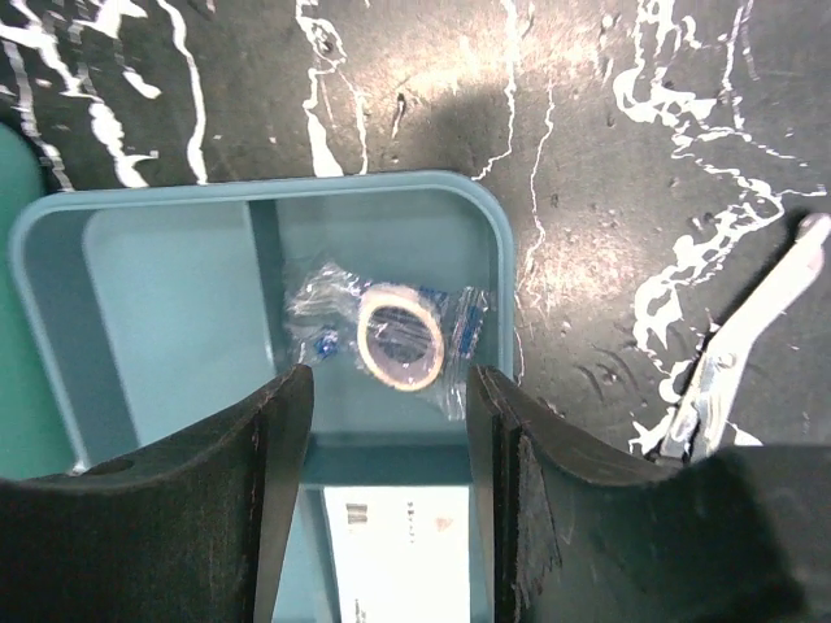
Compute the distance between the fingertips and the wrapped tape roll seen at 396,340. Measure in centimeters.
2.4
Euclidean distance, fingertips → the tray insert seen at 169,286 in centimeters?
9.5
